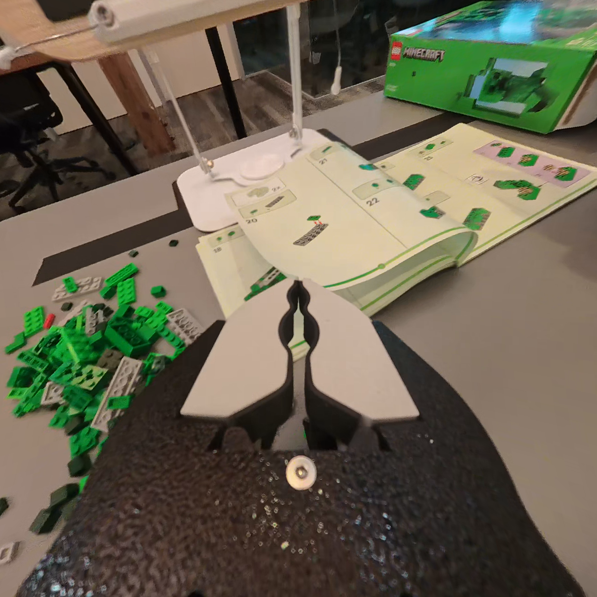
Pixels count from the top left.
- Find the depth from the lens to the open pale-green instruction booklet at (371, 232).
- 18.6 centimeters, roughly.
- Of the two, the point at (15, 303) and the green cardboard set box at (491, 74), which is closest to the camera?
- The point at (15, 303), by the look of it.
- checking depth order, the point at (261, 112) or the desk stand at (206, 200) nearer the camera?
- The desk stand at (206, 200) is nearer.
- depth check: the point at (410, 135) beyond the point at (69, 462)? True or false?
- true
